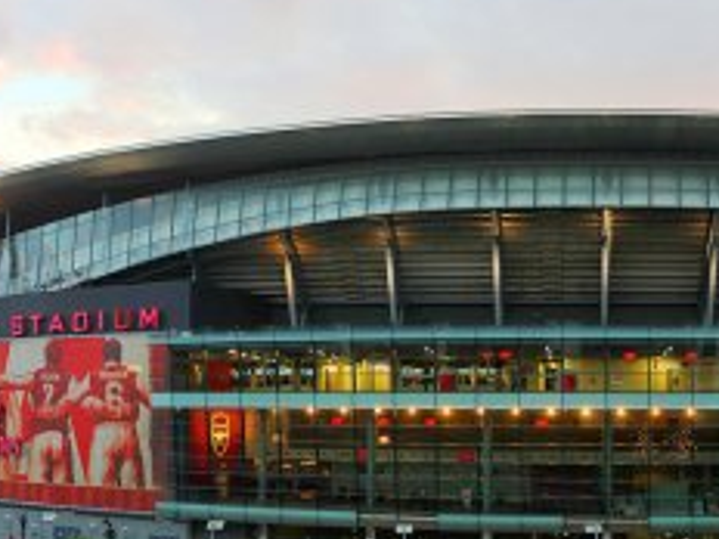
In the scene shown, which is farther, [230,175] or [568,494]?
[230,175]

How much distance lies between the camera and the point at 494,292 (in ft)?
213

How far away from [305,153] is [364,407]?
12.8 meters

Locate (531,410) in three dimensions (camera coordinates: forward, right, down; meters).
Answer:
(57.18, 6.72, 5.54)

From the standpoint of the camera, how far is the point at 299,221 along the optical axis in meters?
64.3

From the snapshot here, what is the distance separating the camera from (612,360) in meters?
56.2

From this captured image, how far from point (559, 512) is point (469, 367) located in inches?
266

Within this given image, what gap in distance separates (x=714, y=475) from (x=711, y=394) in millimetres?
3639

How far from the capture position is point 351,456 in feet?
196

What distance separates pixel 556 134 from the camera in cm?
6077

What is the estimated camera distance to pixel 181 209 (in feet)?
226

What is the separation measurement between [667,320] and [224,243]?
66.2 feet

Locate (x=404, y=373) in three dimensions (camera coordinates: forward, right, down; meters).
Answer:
(57.74, 1.78, 4.06)

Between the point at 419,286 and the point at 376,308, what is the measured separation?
2.58m

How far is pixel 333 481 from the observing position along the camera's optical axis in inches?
2362

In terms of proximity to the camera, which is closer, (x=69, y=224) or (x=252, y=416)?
(x=252, y=416)

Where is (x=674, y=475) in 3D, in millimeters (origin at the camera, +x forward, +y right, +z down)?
(56605, 12327, 8143)

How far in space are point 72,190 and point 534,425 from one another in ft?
92.1

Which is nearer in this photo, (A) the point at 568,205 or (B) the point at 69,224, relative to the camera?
(A) the point at 568,205

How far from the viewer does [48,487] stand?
65.9 m

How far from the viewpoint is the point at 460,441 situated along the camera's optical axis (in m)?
58.3
